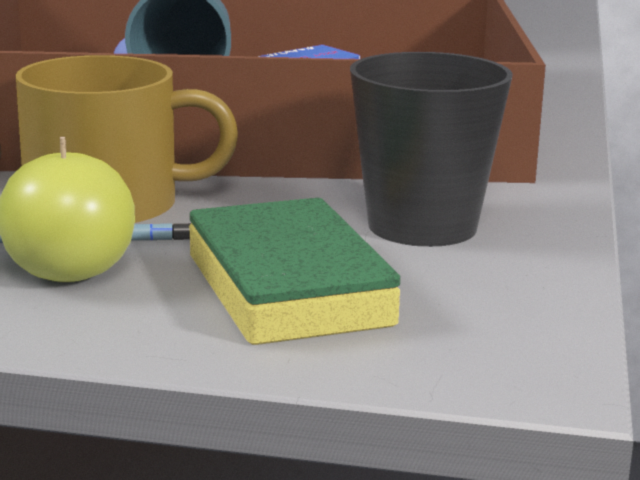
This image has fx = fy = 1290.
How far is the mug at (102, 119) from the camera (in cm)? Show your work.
Actual span ≈ 12.1 cm
Edges: (16, 76), (211, 174)
Apparent span = √((211 − 16)² + (174 − 76)²) = 218 px
Distance from the camera = focal length × actual span / apparent span = 1290 × 12.1 / 218 = 71.6 cm
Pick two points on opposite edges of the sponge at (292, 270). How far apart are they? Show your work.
Actual span ≈ 9.2 cm
Edges: (206, 279), (385, 261)
Apparent span = √((385 − 206)² + (279 − 261)²) = 180 px
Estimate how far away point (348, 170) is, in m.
0.797
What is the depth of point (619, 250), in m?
2.139
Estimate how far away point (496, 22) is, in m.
0.959
